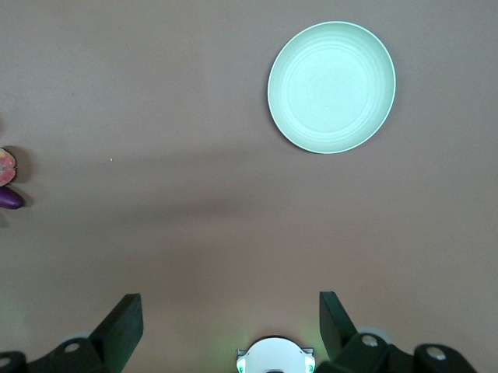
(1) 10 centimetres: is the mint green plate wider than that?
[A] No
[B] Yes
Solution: B
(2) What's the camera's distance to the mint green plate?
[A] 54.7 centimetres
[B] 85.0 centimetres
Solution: A
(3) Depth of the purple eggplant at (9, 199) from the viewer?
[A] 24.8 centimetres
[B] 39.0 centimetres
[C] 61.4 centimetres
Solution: C
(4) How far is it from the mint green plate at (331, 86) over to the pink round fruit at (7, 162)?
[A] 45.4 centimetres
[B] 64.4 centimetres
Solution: B
